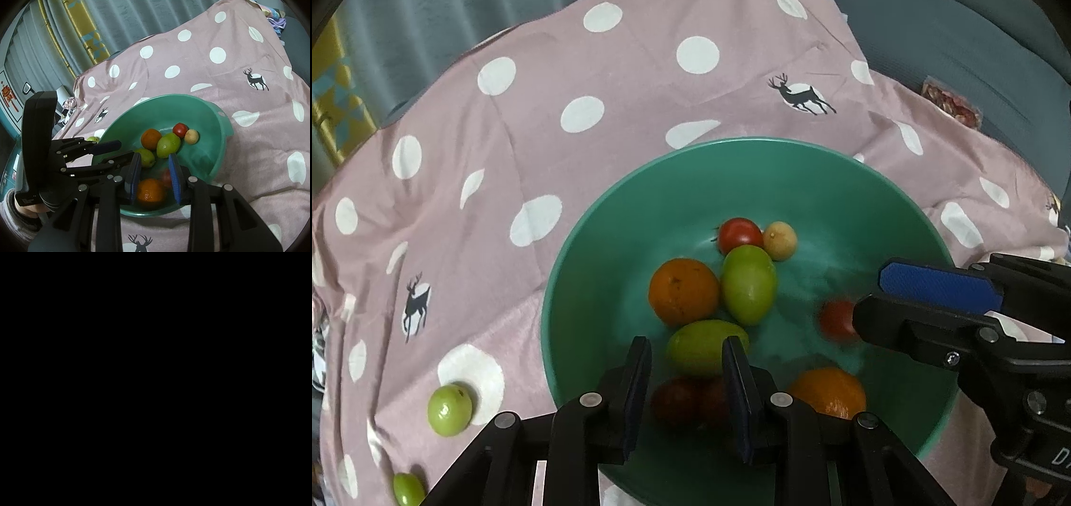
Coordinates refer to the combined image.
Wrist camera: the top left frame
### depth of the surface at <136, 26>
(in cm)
roughly 68.5 cm

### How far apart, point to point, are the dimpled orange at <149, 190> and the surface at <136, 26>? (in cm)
roughly 104.8 cm

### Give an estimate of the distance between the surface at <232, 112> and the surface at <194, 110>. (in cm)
roughly 10.5 cm

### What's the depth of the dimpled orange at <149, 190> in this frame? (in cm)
roughly 14.1 cm

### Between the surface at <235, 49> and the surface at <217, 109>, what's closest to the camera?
the surface at <217, 109>

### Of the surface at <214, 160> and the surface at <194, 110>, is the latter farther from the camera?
yep

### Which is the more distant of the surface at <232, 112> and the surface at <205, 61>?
the surface at <205, 61>

